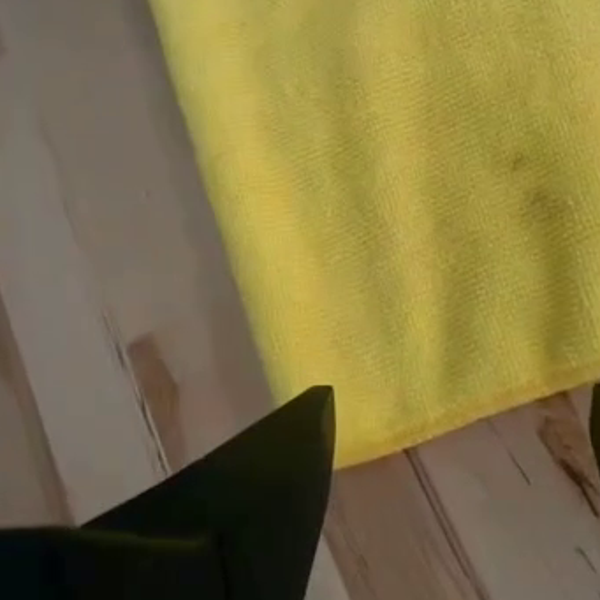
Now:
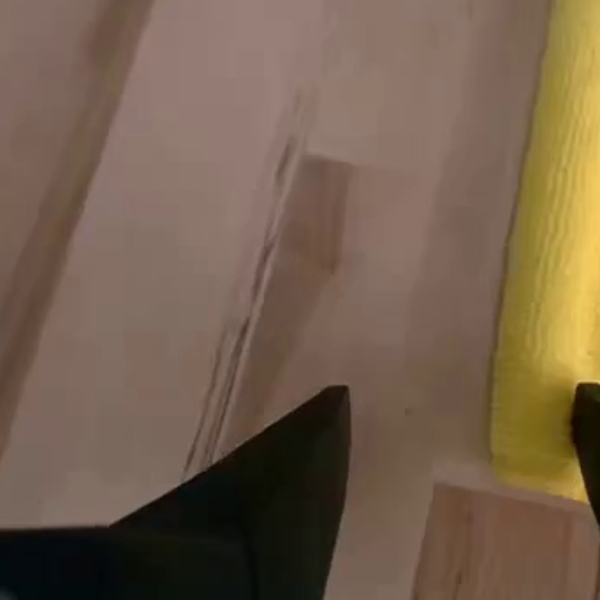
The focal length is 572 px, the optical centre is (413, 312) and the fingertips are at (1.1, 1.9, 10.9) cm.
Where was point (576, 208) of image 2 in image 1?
[261, 285]
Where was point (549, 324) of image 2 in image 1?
[288, 359]
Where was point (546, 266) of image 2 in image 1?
[266, 326]
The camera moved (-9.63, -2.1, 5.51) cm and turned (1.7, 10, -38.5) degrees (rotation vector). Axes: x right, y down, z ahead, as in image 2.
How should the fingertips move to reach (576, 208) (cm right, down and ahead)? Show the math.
In image 1: (261, 285)
Lens distortion: small
Corrected for the turn = (261, 285) rotated by (-1.7, -10, 38.5) degrees = (205, 173)
Parallax in x = 205 − 576 = -371 px
Pixels from centre = 205 − 413 = -208 px
Depth = (focal length × move right − pixels from centre × move ahead) / parallax = (572 × (-9.63) − (-208) × 5.51) / (-371) = (-5508.36 − (-1146.08)) / (-371) = -4362.28 / (-371) = 11.8 cm
Right of the camera = (x − centre x) × depth / focal length = (576 − 413) × 11.8 / 572 = 3.4 cm
Down from the camera = (y − centre y) × depth / focal length = (208 − 312) × 11.8 / 572 = -2.1 cm
Offset = (right, down, depth) − fingertips = (3.4, -2.1, 11.8) − (1.1, 1.9, 10.9) = (2.3, -4.0, 0.9) cm
Would the fingertips close on that exact spot? no
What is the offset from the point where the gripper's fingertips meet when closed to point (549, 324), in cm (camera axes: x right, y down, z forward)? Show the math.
In image 1: (288, 359)
Lens distortion: small
Corrected for the turn = (288, 359) rotated by (-1.7, -10, 38.5) degrees = (178, 251)
Parallax in x = 178 − 549 = -371 px
Pixels from centre = 178 − 413 = -235 px
Depth = (focal length × move right − pixels from centre × move ahead) / parallax = (572 × (-9.63) − (-235) × 5.51) / (-371) = (-5508.36 − (-1294.85)) / (-371) = -4213.51 / (-371) = 11.4 cm
Right of the camera = (x − centre x) × depth / focal length = (549 − 413) × 11.4 / 572 = 2.7 cm
Down from the camera = (y − centre y) × depth / focal length = (324 − 312) × 11.4 / 572 = 0.2 cm
Offset = (right, down, depth) − fingertips = (2.7, 0.2, 11.4) − (1.1, 1.9, 10.9) = (1.6, -1.7, 0.5) cm
Would the fingertips close on that exact spot? maybe
